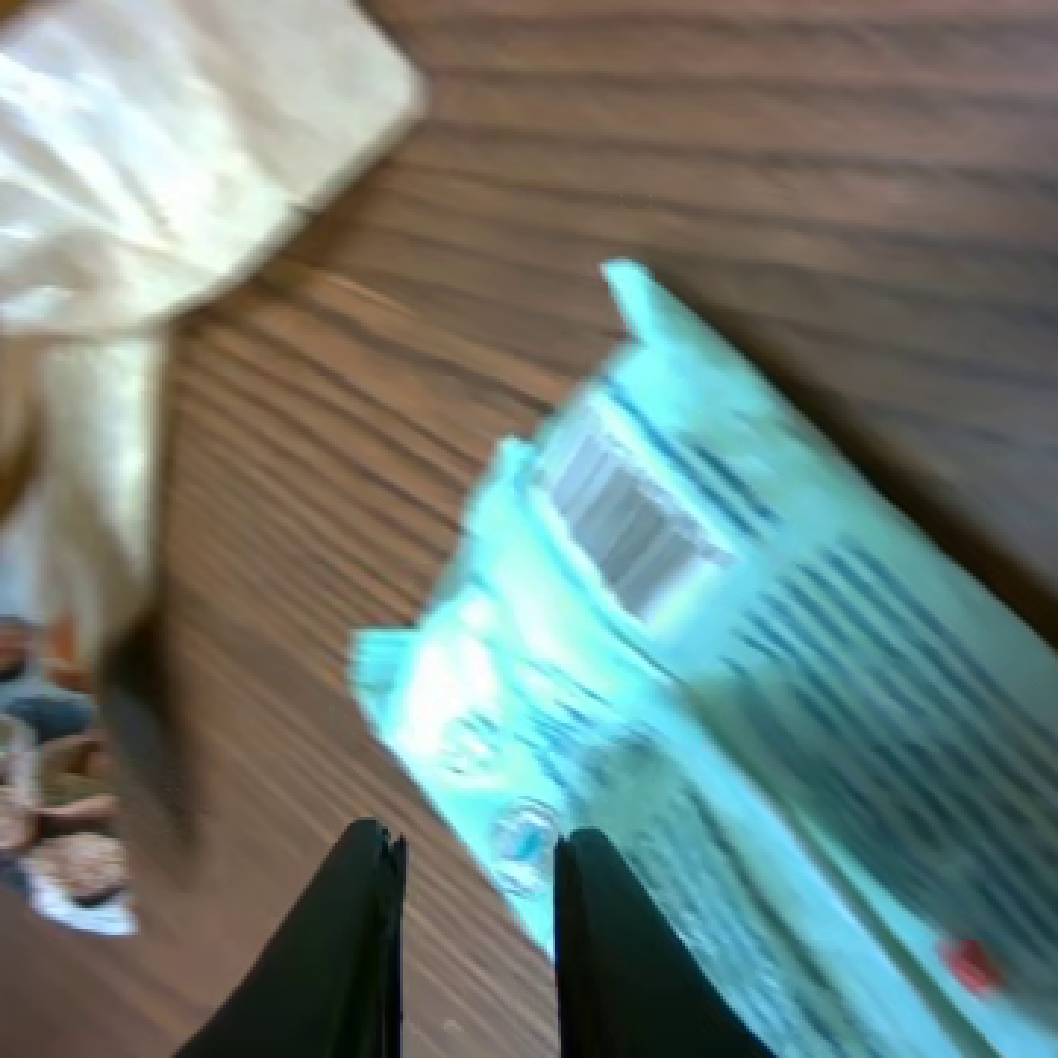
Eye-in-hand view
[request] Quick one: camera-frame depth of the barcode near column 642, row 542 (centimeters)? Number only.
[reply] 11.7
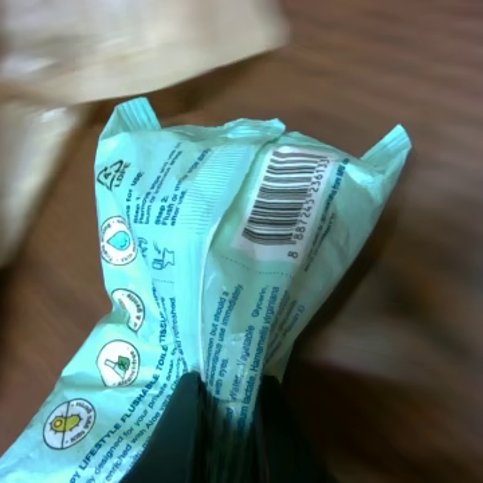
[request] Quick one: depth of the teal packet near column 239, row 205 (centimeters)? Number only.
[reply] 9.1
